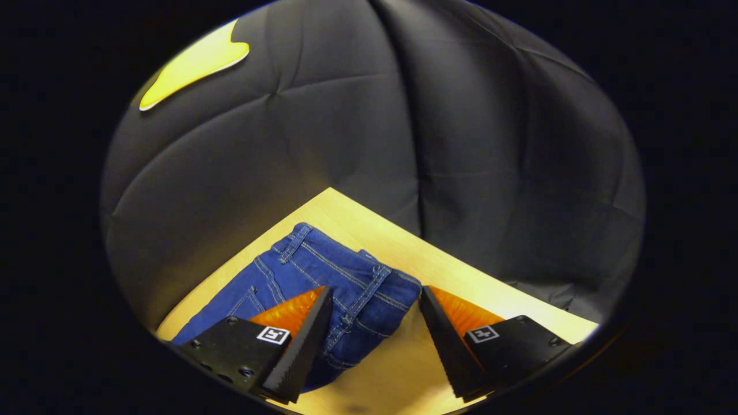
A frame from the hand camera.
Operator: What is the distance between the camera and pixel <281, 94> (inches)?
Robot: It's roughly 7.0 inches from the lens.
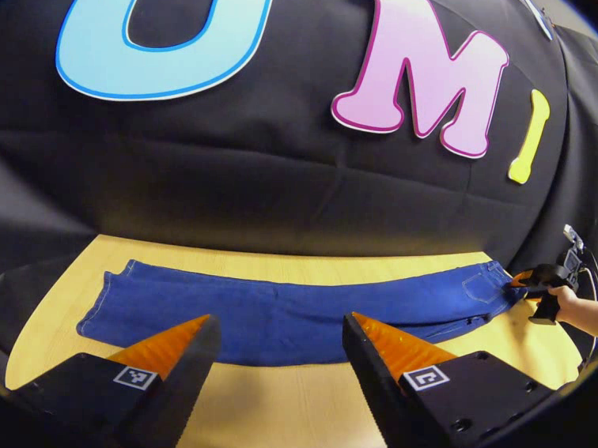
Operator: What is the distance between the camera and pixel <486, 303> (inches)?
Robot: It's roughly 16.8 inches from the lens.
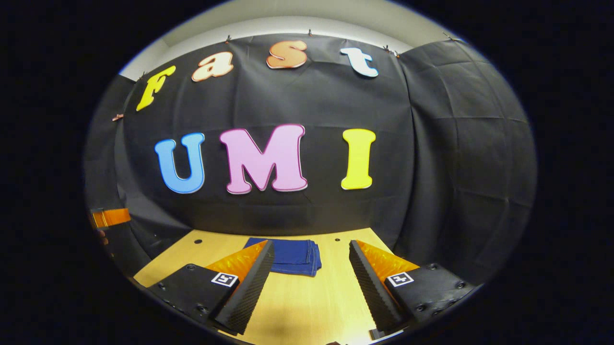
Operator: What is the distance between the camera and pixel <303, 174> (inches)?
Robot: It's roughly 26.0 inches from the lens.
